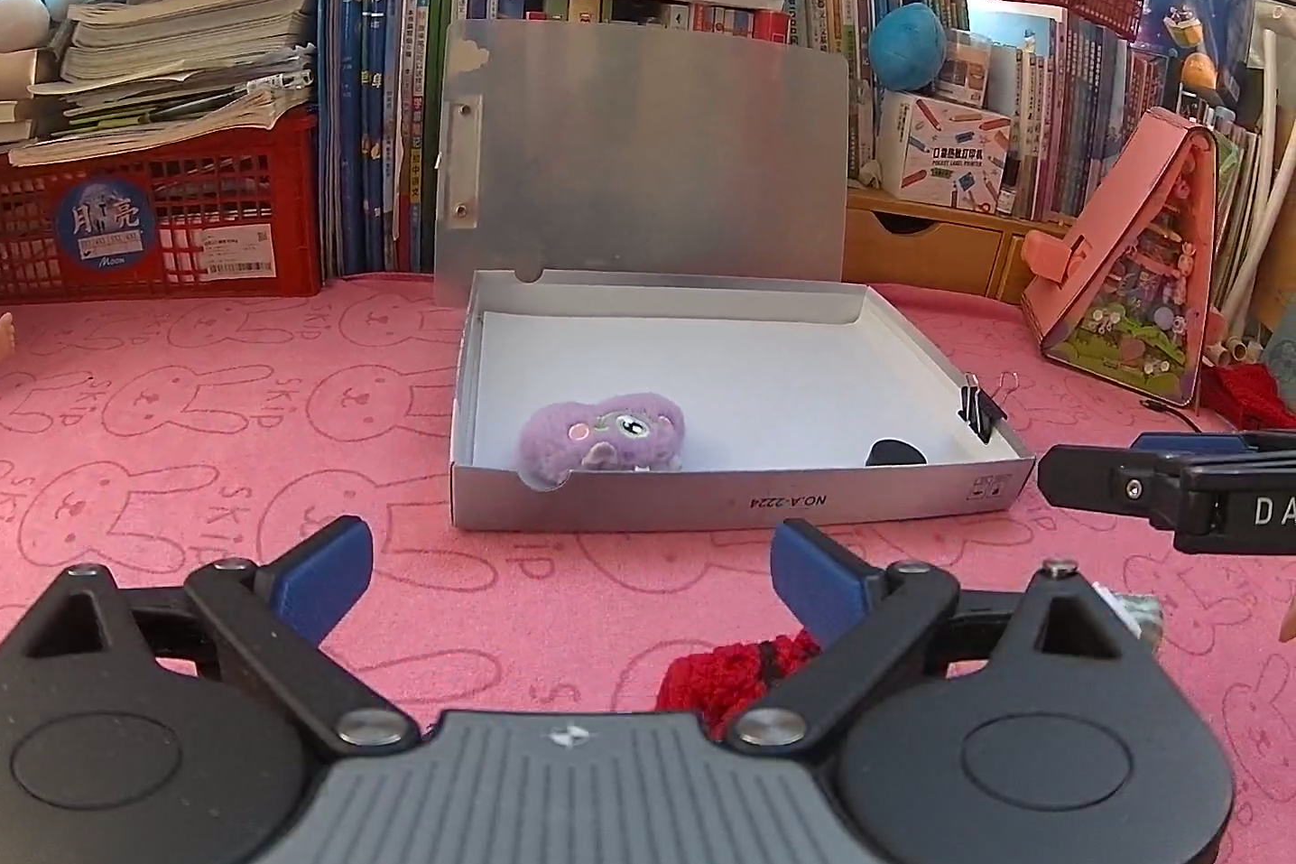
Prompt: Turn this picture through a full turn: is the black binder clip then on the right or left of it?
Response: Right

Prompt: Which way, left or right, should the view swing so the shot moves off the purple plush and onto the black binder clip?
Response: Right

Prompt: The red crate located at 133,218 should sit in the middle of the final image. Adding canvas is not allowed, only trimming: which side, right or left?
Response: Right

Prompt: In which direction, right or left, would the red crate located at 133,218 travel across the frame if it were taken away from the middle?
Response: Left

